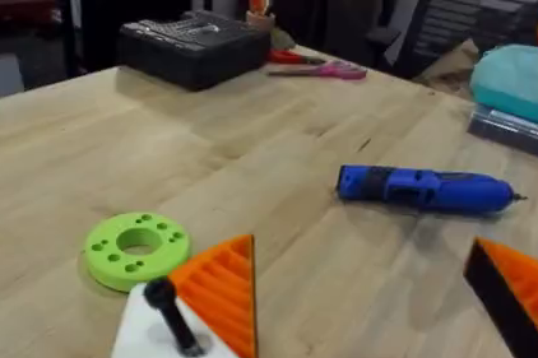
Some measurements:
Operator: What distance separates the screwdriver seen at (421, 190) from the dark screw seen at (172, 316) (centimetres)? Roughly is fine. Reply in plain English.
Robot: About 45cm.
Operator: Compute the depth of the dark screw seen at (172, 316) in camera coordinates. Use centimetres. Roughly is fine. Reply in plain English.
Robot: About 13cm from the camera.
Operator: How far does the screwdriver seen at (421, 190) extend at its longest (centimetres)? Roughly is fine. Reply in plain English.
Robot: Approximately 23cm.
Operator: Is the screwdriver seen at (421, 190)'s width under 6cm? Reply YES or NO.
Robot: YES.
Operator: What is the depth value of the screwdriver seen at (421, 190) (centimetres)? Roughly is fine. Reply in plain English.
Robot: Around 52cm.
